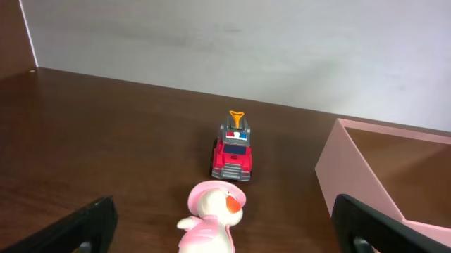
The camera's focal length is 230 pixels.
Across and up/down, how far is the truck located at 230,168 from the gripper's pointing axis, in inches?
The alignment correction needed for the truck located at 230,168 in the tool frame is 0.3 inches right and 4.8 inches down.
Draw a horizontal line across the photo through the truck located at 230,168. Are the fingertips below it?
Yes.
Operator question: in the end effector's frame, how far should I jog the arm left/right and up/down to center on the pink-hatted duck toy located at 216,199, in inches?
The alignment correction needed for the pink-hatted duck toy located at 216,199 in the end effector's frame is 0.4 inches left and 4.0 inches down.
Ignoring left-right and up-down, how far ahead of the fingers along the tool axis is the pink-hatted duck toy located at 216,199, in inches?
The forward offset of the pink-hatted duck toy located at 216,199 from the gripper's fingertips along the approach axis is 4.3 inches.
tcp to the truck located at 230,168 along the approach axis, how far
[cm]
The forward distance from the fingertips along the tool axis to the truck located at 230,168 is 19.1 centimeters.
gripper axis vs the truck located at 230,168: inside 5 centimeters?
no
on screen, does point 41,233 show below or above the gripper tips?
In the 2D image, point 41,233 is below the gripper tips.
